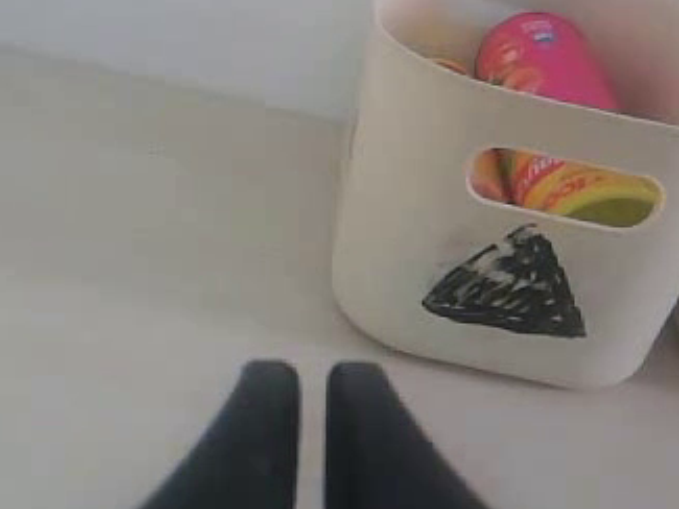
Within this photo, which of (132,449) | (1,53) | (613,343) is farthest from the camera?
(1,53)

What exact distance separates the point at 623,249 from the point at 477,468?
0.108 m

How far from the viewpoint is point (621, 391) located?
0.491 m

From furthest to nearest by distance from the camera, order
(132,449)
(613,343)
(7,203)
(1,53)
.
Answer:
(1,53) > (7,203) > (613,343) > (132,449)

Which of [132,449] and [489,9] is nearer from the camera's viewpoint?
[132,449]

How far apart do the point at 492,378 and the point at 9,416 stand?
0.696ft

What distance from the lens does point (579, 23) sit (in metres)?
0.612

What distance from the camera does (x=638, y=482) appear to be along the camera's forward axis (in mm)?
438

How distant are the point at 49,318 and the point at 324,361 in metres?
0.123

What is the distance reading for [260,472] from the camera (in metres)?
0.089

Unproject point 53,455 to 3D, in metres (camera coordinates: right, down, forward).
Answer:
(-0.105, 0.074, 0.384)

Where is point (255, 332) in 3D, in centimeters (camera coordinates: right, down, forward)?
(-3.8, 3.6, 47.1)

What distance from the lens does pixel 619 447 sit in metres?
0.454

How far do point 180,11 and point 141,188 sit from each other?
0.150m

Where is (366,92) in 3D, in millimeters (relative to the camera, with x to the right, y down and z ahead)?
(12, -69, 436)

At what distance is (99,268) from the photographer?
49.0 cm

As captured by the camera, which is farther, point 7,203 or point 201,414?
point 7,203

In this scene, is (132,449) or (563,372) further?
(563,372)

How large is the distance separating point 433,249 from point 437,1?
23.5 cm

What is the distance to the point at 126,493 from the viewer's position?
0.375m

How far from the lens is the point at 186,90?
2.235 ft

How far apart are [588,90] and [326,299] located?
0.171 metres

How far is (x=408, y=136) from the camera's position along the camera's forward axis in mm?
414
